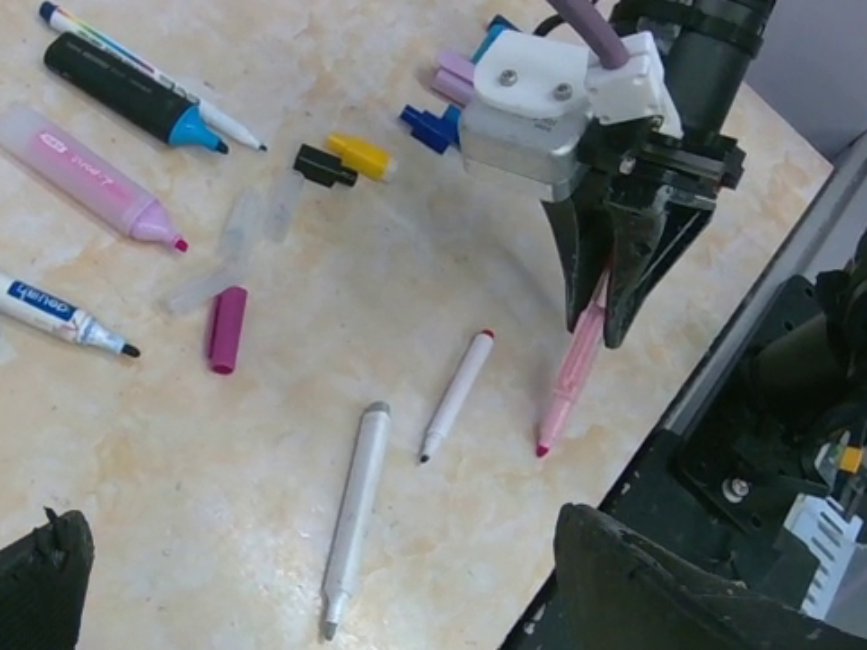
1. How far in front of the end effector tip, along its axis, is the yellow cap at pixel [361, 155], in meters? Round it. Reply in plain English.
The fingertips would draw even with the yellow cap at pixel [361, 155] after a forward move of 0.30 meters.
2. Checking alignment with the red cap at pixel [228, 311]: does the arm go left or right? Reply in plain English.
In this image, the red cap at pixel [228, 311] sits on the gripper's left.
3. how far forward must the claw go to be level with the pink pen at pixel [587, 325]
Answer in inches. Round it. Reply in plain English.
Ignoring sideways offset, the pink pen at pixel [587, 325] is ahead of the fingertips along the gripper's axis by 8 inches.
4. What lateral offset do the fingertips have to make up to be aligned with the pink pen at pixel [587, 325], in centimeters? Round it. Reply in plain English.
The side offset from the fingertips to the pink pen at pixel [587, 325] works out to 13 centimeters right.
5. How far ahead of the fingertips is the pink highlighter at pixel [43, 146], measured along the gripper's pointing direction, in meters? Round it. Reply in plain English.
Depth-wise, along the approach, the pink highlighter at pixel [43, 146] lies in front of the fingers by 0.24 meters.
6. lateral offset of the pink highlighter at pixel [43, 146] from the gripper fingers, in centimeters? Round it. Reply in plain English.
Taken left-right from the claw, the pink highlighter at pixel [43, 146] is located 13 centimeters left.
